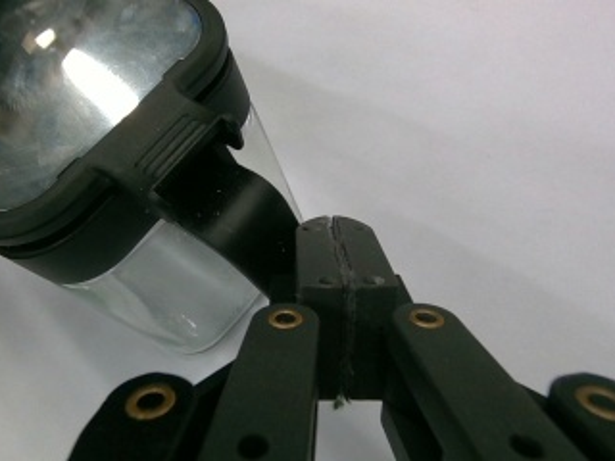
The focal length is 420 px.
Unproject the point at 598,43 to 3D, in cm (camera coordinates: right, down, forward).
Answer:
(12.7, -8.2, 18.4)

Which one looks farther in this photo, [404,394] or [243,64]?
[243,64]

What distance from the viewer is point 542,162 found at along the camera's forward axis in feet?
0.524

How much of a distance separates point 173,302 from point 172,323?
1.2 cm

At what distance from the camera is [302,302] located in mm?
78

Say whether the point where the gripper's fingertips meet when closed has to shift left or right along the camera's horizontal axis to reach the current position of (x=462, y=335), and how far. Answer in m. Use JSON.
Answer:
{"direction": "right", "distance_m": 0.020}

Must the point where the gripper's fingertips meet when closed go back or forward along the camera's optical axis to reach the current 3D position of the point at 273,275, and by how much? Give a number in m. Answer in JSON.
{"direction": "back", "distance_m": 0.028}

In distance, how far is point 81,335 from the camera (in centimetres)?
16.9

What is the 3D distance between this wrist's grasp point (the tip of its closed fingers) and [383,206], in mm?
62

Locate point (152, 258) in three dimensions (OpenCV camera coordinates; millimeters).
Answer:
(-39, 7, 103)

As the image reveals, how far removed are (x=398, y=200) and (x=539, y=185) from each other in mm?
51

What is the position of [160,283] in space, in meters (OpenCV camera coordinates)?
(-0.040, 0.014, 0.111)

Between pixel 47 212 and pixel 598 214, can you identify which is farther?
pixel 598 214

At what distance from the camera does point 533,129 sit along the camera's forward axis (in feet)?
0.553

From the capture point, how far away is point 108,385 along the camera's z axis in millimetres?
155

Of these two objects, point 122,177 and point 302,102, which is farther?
point 302,102

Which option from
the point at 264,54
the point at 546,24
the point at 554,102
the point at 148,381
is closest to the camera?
the point at 148,381

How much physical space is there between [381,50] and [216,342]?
16.6 centimetres

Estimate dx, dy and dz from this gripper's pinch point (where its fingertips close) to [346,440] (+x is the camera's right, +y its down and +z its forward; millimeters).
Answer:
(6, 55, 14)

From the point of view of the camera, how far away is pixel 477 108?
181mm

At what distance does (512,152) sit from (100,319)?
0.180 meters

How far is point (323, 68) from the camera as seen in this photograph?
22.1 centimetres

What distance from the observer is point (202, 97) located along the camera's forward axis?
3.82 inches

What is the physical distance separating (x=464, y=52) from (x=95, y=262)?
0.619 feet

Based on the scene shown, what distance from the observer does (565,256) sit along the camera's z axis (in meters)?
0.139

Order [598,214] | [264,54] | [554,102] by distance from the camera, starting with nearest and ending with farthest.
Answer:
[598,214] → [554,102] → [264,54]

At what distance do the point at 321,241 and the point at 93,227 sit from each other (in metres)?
0.049
